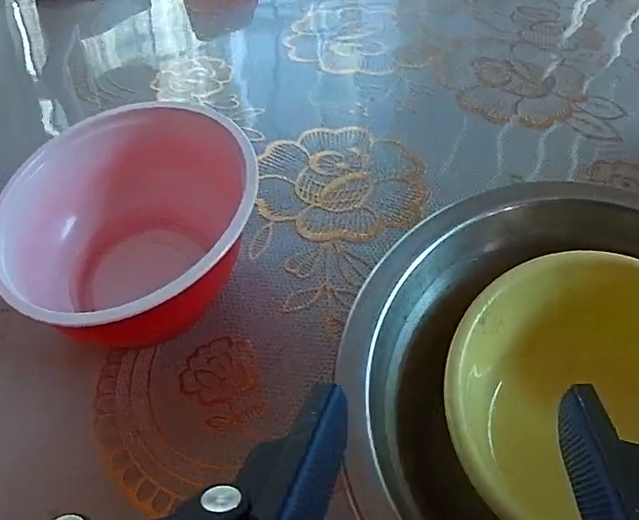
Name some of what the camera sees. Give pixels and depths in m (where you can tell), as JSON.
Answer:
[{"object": "yellow bowl", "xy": [609, 395]}, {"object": "table", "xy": [455, 9], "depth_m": 0.400}, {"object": "red bowl", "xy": [122, 228], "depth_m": 0.248}, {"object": "steel basin", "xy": [403, 272], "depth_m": 0.166}]

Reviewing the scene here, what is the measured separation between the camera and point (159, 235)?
0.25 metres

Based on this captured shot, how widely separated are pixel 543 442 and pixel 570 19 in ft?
1.25

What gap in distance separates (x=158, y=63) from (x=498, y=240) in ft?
0.93

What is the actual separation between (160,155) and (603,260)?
191mm

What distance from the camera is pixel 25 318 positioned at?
0.743ft

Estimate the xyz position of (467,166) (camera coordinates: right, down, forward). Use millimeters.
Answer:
(77, -50, 276)

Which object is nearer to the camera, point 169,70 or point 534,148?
point 534,148

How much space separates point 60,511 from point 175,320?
9.0 centimetres

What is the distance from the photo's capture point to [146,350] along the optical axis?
0.703ft

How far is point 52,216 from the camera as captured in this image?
218mm

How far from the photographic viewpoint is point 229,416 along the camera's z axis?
0.20m

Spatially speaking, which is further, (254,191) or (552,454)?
(254,191)

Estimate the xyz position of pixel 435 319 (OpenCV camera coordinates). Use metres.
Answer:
(0.037, 0.019, 0.169)

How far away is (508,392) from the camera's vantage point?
0.17 meters

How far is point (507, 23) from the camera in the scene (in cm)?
38.6

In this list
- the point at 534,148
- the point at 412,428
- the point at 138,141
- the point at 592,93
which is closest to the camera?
the point at 412,428

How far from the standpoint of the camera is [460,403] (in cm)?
14.6
